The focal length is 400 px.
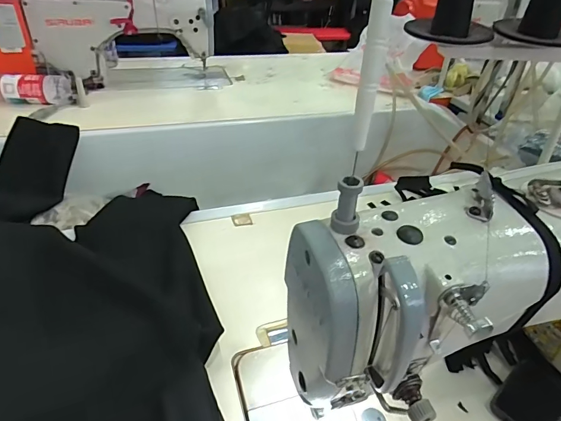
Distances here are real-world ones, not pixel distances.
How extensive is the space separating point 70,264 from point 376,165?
79.5 centimetres

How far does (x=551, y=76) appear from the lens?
108.2cm

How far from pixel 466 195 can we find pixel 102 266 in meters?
0.414

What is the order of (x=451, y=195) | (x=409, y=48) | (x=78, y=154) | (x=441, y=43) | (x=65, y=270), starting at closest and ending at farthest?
(x=451, y=195) → (x=65, y=270) → (x=441, y=43) → (x=78, y=154) → (x=409, y=48)

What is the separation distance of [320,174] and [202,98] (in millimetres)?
371

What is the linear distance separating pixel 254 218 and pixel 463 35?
0.412 meters

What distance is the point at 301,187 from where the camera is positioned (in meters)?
0.988

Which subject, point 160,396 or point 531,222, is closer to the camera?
point 531,222

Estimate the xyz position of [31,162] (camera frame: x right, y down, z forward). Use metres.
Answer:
(-0.453, -0.087, 0.747)

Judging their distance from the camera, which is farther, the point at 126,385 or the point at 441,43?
the point at 441,43

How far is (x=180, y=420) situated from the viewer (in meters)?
0.303

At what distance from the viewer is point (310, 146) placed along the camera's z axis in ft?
3.012

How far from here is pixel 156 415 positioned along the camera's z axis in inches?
12.16

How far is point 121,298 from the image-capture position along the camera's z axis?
440 mm

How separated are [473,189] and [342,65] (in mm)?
990

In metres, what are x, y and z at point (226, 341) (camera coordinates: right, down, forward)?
(-0.059, 0.144, 0.447)

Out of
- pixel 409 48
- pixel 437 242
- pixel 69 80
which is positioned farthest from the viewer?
pixel 409 48

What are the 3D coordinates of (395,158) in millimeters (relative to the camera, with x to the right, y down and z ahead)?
(306, -138, 1037)

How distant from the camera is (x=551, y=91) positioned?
1068mm

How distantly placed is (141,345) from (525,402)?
400mm

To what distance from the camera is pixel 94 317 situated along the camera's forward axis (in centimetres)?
41.8

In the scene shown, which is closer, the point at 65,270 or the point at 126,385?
the point at 126,385

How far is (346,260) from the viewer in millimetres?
231
